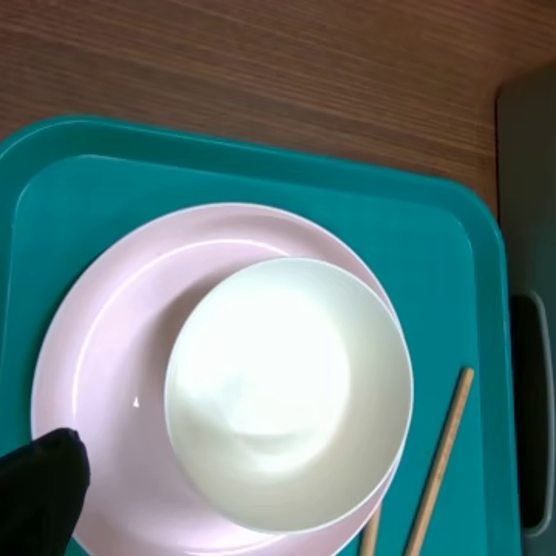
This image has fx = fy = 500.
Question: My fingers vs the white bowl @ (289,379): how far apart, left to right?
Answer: Left 19 millimeters.

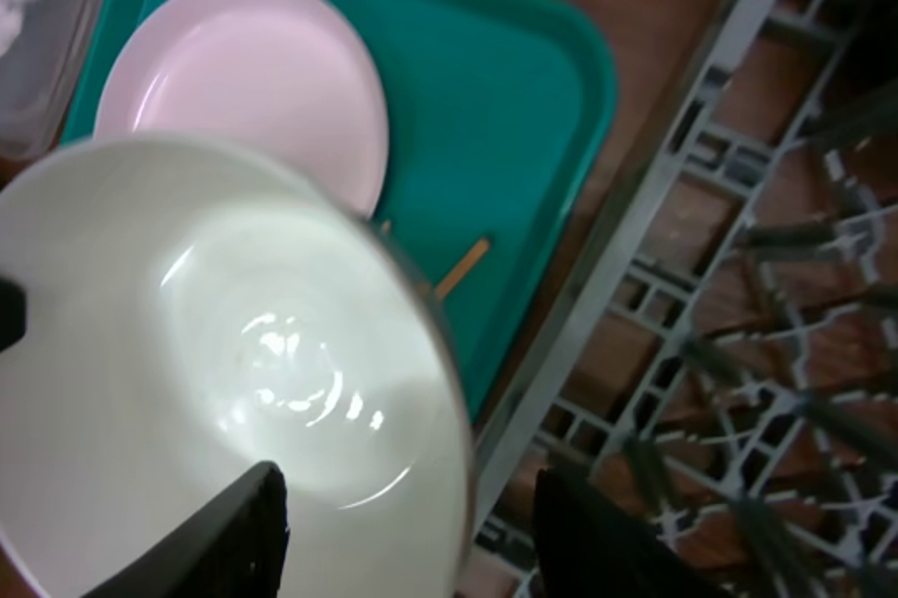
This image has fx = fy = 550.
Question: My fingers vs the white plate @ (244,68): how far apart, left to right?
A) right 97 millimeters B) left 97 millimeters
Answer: B

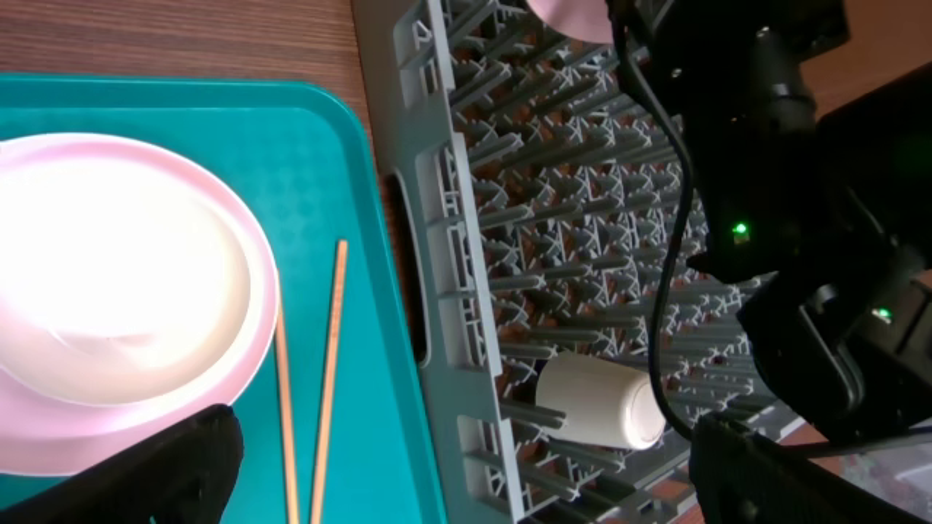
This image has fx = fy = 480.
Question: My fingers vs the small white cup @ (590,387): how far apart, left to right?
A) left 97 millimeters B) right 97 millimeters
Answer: B

